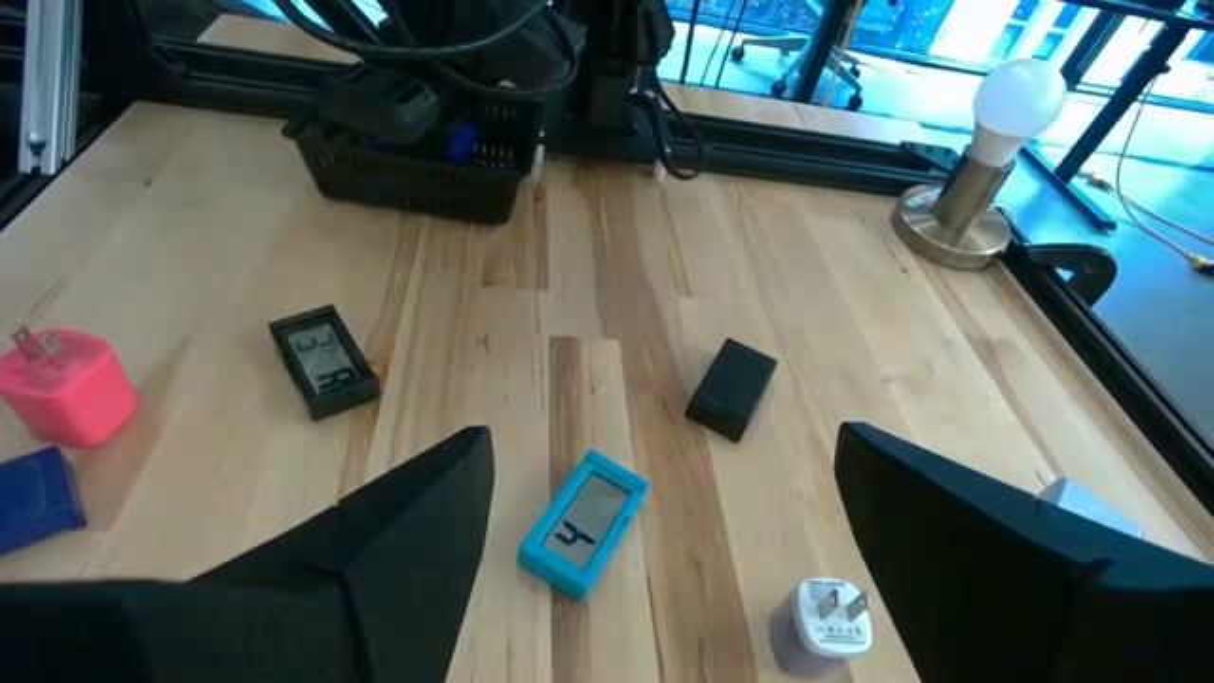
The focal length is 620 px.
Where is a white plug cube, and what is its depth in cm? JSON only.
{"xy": [820, 619], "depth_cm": 24.9}
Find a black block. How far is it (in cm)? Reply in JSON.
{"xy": [731, 389], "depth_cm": 35.5}
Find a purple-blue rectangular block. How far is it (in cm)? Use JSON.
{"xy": [40, 496], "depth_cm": 24.2}
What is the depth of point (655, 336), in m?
0.40
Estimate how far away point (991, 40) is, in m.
3.32
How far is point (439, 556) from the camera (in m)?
0.08
